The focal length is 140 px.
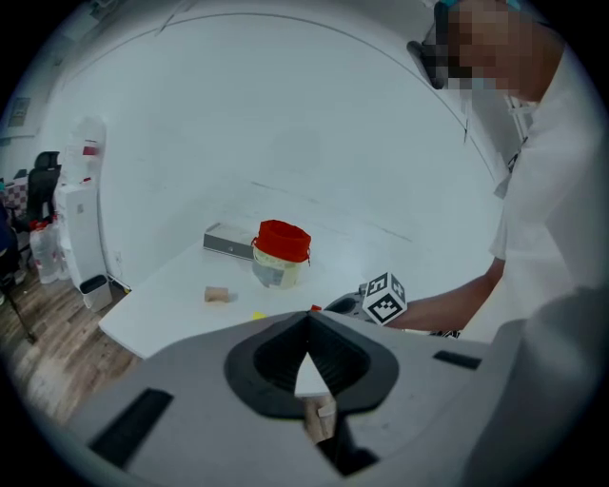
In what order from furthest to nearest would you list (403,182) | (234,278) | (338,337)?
(403,182), (234,278), (338,337)

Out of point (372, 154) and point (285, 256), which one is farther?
point (372, 154)

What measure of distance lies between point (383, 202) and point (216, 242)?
82.8 cm

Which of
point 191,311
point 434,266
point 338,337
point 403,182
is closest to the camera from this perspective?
point 338,337

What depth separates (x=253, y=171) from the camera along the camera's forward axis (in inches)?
23.21

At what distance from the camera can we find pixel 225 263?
50.0 cm

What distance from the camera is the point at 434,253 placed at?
34.41 inches

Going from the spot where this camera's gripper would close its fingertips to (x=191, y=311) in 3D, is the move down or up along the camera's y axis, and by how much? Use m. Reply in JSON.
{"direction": "down", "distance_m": 0.112}

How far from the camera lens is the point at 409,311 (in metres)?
0.241

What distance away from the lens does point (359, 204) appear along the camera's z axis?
2.271 feet

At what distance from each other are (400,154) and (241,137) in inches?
31.38

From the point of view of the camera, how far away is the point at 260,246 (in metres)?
0.445

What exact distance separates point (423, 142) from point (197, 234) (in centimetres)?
136.9

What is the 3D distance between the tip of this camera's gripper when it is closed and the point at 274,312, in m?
0.318

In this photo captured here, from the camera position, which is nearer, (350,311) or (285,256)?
(350,311)

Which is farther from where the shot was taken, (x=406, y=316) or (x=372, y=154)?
(x=372, y=154)

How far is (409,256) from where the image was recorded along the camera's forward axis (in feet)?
2.775

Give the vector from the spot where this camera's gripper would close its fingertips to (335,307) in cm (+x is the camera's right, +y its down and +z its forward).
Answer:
(7.0, 11.7, 24.4)

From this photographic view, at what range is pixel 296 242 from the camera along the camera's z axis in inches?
17.06

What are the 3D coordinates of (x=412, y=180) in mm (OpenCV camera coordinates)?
(609, -357, 671)

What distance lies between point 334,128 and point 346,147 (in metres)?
0.106

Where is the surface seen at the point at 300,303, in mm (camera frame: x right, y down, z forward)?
(-17, 200, 446)

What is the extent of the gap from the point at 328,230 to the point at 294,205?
21.3 centimetres

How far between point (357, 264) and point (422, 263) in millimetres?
573

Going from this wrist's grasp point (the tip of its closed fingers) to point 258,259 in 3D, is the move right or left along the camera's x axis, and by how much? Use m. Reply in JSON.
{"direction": "left", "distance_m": 0.162}

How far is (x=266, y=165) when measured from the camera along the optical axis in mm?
588

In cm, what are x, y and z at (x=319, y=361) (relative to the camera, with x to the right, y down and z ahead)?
(1.0, 8.7, 8.7)
